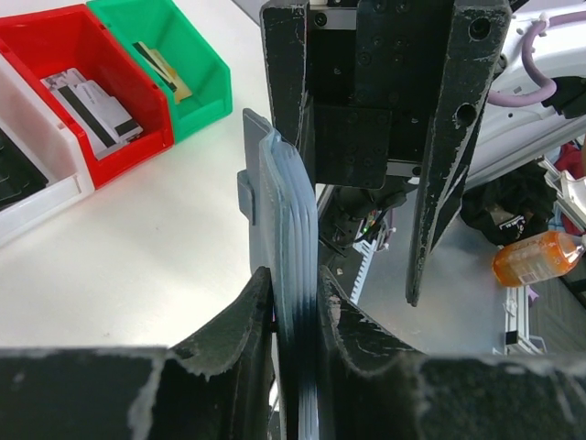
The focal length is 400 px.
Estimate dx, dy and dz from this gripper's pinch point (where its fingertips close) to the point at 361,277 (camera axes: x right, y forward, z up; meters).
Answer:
(0.111, 0.495, -0.074)

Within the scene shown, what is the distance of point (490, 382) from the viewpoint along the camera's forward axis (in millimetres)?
32

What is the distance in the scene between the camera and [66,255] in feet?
1.353

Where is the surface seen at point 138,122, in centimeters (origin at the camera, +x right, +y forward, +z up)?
(-19.5, 50.2, 12.3)

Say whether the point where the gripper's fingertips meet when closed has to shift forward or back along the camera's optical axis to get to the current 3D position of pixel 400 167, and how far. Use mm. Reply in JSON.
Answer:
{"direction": "forward", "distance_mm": 70}

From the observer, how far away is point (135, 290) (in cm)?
43.8

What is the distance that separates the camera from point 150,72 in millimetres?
467

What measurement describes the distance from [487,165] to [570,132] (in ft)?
0.538

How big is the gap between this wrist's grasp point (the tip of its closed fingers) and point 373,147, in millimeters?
93

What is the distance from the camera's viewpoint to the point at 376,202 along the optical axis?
23.84 inches

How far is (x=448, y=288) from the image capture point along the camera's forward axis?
769 mm

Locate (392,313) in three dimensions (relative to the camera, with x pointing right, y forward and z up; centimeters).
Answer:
(16.5, 65.3, -15.4)

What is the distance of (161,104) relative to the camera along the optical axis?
46.8 cm

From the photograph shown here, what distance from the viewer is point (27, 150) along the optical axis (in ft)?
1.393

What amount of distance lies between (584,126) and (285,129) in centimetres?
79.5

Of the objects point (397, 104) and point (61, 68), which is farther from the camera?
point (61, 68)

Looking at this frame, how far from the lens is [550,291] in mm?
3004

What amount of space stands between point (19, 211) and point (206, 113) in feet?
0.867

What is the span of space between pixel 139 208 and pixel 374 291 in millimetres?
385

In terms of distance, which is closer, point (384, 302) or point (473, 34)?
point (473, 34)

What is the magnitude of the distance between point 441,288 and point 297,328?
73.8 centimetres

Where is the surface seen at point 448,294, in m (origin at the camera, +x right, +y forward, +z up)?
(0.301, 0.761, -0.145)

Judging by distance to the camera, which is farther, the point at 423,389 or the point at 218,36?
the point at 218,36

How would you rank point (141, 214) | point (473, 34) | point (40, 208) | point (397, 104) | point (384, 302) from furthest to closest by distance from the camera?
point (384, 302) → point (141, 214) → point (40, 208) → point (397, 104) → point (473, 34)

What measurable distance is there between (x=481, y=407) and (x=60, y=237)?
1.520ft

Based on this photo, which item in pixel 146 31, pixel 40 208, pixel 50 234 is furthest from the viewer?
pixel 146 31

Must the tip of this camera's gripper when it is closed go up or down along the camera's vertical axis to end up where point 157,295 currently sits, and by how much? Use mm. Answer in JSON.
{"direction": "down", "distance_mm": 66}
